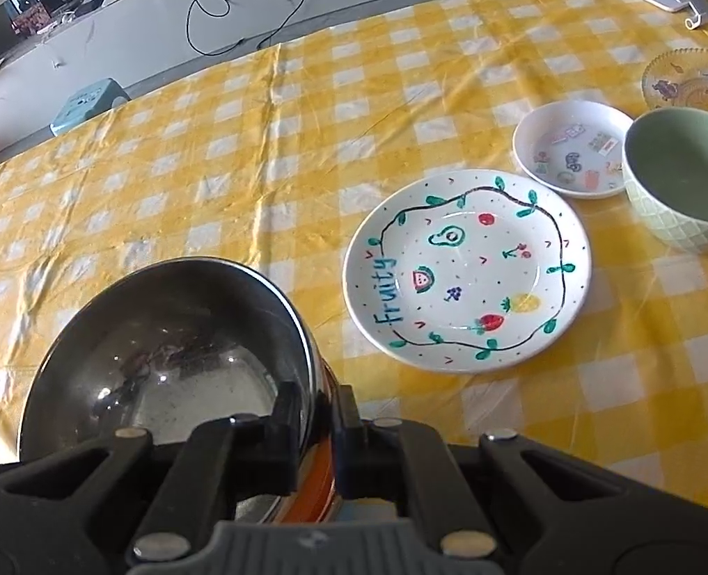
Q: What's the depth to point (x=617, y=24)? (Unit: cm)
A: 40.3
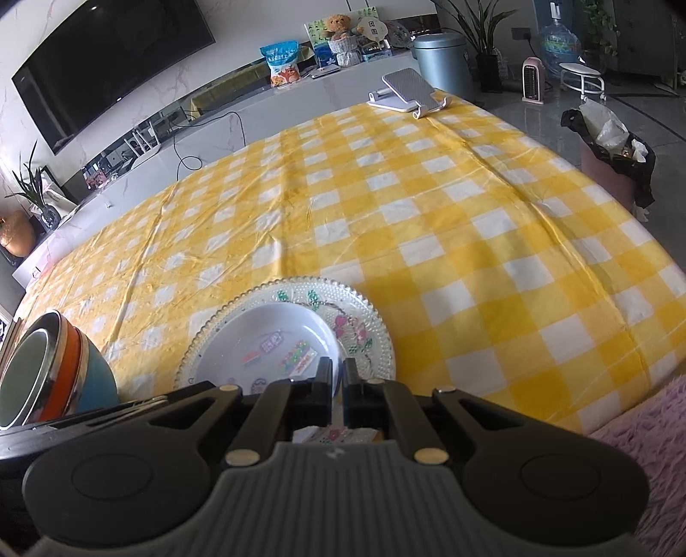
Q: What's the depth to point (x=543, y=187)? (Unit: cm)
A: 23.6
